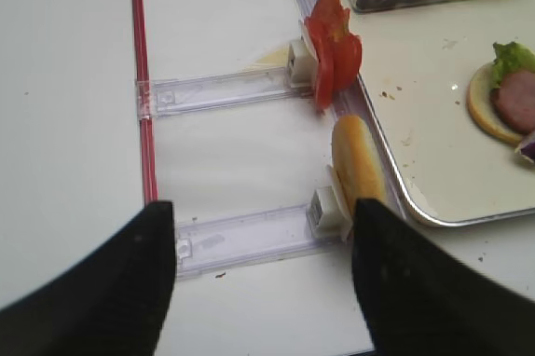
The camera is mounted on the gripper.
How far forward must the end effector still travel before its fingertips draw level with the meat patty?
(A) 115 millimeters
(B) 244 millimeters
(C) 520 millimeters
B
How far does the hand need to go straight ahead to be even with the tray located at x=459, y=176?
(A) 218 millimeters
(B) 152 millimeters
A
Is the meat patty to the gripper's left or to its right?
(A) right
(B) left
A
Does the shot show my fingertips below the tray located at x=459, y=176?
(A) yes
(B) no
A
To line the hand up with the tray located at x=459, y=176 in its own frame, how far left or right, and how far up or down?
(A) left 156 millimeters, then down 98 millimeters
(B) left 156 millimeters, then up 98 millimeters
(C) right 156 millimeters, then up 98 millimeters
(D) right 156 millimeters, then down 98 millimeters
D
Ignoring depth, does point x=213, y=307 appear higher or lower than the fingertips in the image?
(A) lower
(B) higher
A
